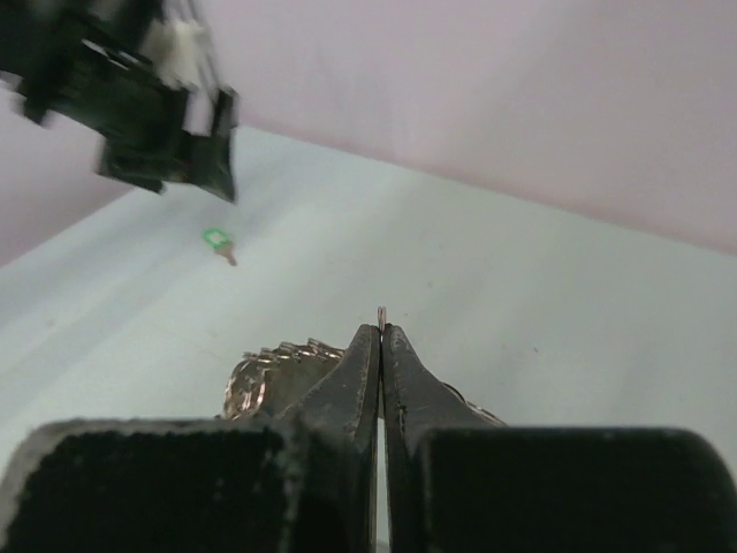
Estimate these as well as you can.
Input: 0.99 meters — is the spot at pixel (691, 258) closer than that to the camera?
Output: yes
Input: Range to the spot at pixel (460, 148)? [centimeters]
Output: roughly 66.6 centimeters
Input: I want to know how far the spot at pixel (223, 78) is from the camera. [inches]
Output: roughly 34.6 inches
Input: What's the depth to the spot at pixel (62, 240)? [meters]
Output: roughly 0.704 meters
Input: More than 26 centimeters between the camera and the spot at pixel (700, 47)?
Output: yes
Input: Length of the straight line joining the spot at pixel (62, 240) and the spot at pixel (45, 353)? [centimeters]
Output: roughly 22.4 centimeters
